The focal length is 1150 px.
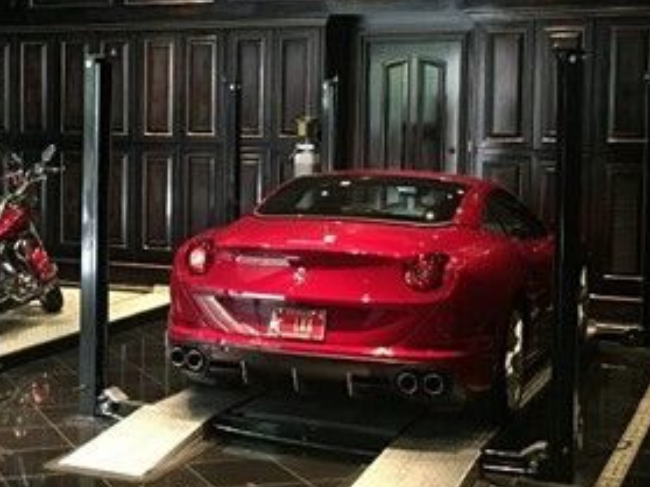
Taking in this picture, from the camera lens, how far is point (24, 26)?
1040 centimetres

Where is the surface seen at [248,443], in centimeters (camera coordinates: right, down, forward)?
(-35, 89, 515)

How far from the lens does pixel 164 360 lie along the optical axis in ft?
22.4

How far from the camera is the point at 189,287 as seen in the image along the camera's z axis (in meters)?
5.08

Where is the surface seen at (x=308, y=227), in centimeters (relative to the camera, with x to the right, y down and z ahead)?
(-8, -7, 513)

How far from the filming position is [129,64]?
10.3m

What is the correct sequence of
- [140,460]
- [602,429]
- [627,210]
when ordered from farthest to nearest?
[627,210]
[602,429]
[140,460]

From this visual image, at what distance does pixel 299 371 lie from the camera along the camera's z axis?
4.83 meters

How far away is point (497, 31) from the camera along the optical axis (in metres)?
9.33

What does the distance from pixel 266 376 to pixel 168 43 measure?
5.85 meters

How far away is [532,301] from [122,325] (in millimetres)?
3249

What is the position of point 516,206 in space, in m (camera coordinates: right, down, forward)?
(0.96, -0.19, 6.04)

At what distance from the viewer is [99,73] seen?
537cm

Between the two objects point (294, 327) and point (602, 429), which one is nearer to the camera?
point (294, 327)

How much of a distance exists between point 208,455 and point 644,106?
5.24m

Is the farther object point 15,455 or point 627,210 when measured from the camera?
point 627,210

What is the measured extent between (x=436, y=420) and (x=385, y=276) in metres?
1.05

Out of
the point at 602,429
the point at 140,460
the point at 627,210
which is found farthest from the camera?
the point at 627,210

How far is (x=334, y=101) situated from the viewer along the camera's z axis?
8.87 meters

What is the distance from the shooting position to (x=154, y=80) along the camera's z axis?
10.2 meters

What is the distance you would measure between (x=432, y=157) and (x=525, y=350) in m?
4.20

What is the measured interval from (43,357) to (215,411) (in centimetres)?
178

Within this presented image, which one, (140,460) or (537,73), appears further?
(537,73)
